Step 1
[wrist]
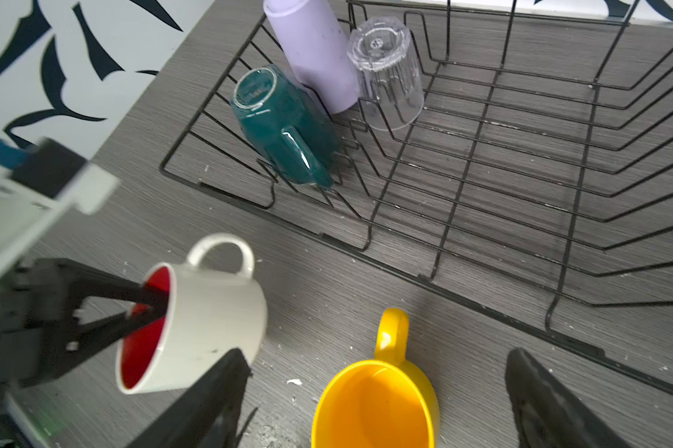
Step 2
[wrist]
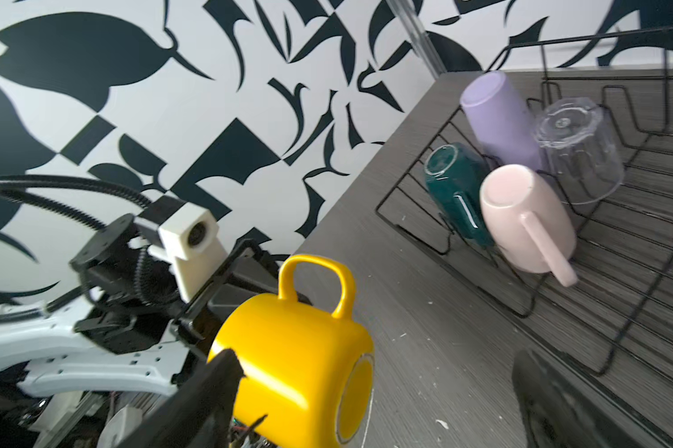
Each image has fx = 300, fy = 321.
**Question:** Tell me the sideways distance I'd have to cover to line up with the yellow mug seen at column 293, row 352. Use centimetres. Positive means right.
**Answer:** -5.0

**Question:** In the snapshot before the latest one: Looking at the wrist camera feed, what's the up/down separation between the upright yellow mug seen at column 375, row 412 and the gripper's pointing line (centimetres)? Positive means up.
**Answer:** -20.1

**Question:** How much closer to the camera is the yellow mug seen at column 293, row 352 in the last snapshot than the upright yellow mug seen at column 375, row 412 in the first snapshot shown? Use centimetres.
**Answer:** 8.4

